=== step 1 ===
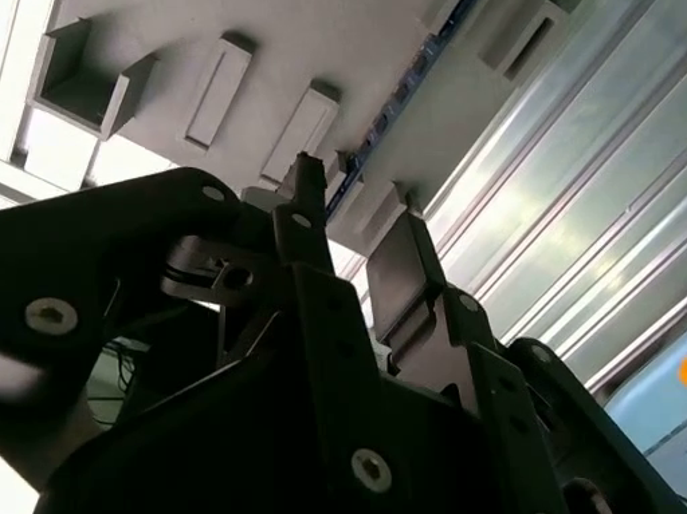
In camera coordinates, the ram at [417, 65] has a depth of 24.4 cm.
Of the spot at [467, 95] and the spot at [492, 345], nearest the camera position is the spot at [492, 345].
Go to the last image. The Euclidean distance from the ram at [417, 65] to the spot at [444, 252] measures 11.8 cm.
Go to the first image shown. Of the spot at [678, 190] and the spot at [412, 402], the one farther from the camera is the spot at [678, 190].
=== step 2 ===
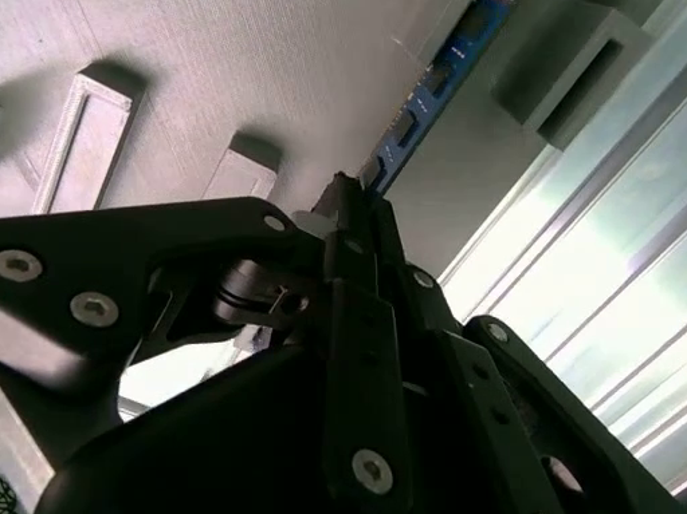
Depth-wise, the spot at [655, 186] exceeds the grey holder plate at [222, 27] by 4.1 cm.
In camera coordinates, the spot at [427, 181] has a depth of 18.0 cm.
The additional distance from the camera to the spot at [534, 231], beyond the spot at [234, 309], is 8.8 cm.
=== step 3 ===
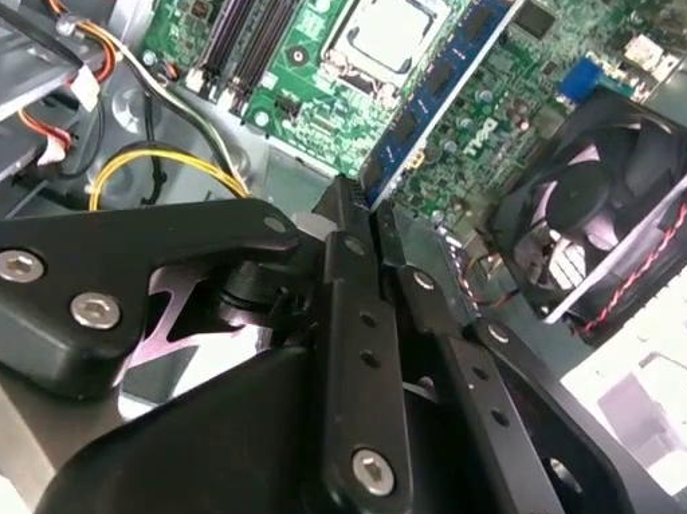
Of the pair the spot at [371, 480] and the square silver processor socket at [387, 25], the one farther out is the square silver processor socket at [387, 25].
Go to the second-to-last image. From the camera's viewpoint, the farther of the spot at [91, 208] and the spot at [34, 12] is the spot at [91, 208].
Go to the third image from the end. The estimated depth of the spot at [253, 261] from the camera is 10.6 cm.
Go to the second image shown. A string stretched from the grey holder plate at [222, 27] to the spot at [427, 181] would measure 8.1 cm.
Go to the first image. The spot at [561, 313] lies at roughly 35.0 cm from the camera.
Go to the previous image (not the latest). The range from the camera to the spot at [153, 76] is 15.6 cm.
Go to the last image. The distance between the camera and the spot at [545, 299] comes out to 23.4 cm.
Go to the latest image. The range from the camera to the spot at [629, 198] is 22.4 cm.
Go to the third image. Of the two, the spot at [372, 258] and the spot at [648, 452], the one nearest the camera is the spot at [372, 258].
